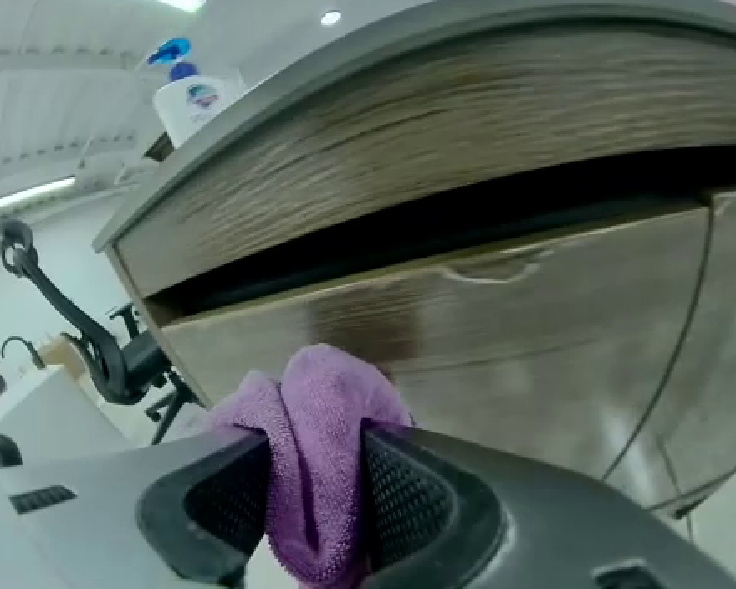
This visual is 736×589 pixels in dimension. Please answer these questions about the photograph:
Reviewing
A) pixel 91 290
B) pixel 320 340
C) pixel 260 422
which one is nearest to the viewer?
pixel 260 422

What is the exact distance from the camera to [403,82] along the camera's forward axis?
7.6 centimetres

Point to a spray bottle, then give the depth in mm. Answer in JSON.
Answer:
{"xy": [188, 96], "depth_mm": 162}

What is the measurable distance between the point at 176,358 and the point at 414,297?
208mm

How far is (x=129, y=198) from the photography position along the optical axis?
108mm

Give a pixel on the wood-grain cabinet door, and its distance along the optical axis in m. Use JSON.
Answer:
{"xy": [537, 357], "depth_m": 0.124}

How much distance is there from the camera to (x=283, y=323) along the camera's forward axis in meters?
0.140

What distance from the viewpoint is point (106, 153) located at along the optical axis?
6.851 ft

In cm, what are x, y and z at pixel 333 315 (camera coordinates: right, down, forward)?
(-1.8, 1.1, 13.2)

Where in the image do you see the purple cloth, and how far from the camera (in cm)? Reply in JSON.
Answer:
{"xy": [316, 430], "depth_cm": 8.8}

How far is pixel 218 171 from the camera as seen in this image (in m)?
0.100

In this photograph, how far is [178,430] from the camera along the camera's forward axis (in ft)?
3.003

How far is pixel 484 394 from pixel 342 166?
142mm

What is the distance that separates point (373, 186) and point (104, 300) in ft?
16.737

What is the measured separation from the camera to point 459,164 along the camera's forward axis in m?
0.087

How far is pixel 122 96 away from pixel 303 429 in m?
3.809

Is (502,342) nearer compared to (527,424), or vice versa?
(502,342)

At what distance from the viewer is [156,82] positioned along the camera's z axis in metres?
1.767

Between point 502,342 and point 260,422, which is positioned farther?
point 502,342

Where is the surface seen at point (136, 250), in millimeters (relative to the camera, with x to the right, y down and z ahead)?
(-161, -33, 132)
